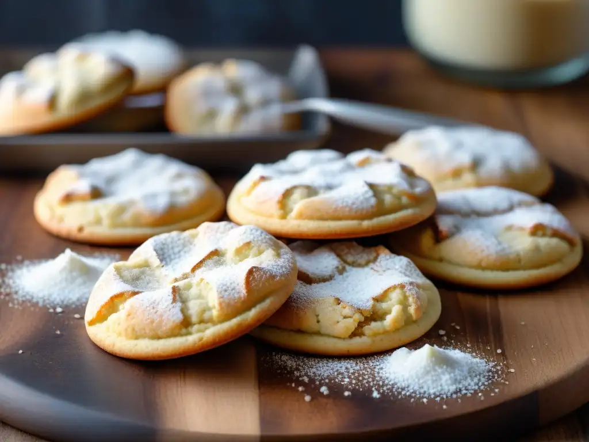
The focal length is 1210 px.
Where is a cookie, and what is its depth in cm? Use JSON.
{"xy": [331, 195], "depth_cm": 43.0}
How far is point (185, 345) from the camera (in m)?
0.38
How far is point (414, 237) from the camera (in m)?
0.45
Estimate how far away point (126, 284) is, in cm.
39.8
